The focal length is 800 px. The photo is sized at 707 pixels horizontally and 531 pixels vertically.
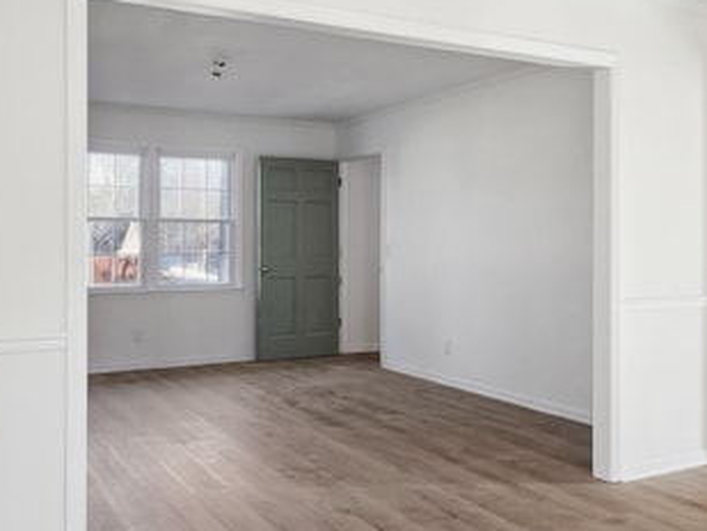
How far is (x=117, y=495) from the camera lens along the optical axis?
13.5 ft

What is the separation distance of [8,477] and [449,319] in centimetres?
476

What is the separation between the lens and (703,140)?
4486 millimetres

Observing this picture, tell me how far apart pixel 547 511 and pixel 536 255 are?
2.65m

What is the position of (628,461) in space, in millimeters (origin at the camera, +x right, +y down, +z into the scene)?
(1484, 1053, 4227)

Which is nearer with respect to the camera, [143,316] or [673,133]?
[673,133]

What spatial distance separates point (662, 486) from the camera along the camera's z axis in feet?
13.5

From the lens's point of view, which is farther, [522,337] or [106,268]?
[106,268]

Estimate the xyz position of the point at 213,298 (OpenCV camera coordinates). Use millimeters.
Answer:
(-1438, 344, 8477)

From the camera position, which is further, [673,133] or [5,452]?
[673,133]

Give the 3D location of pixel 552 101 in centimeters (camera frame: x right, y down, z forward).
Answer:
(149, -121, 584)

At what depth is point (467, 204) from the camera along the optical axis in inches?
269

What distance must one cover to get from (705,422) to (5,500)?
364 cm

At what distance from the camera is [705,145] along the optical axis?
449 centimetres

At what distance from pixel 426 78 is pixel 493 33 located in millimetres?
2741

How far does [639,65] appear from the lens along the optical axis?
4.27 meters

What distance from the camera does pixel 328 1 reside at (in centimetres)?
337

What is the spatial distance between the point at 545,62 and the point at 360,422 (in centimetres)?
285

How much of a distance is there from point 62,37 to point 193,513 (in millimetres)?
2189

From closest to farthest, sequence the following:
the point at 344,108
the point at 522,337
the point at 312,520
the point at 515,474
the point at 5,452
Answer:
1. the point at 5,452
2. the point at 312,520
3. the point at 515,474
4. the point at 522,337
5. the point at 344,108

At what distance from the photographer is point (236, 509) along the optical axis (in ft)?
12.7

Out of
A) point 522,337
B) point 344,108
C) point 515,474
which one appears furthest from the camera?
point 344,108

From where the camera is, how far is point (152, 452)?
4.93 metres
